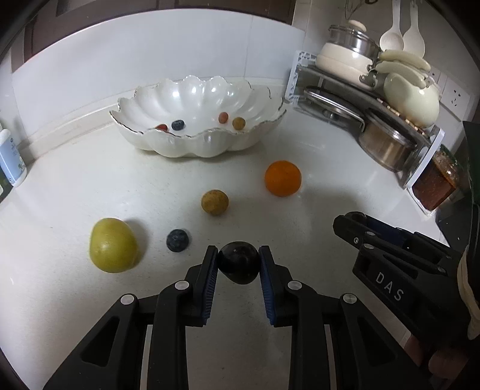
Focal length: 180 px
**Question:** If a flashlight at the green fruit seen at column 114, row 248 were aimed straight at the speckled yellow fruit seen at column 215, row 199, which way across the photo would its beam point, right or left?
**Answer:** Right

**Question:** If the arm adds an item to the left end of the row formed by the green fruit seen at column 114, row 248 and the speckled yellow fruit seen at column 215, row 199, which one does it go next to, the green fruit seen at column 114, row 248 or the speckled yellow fruit seen at column 215, row 199?
**Answer:** The green fruit

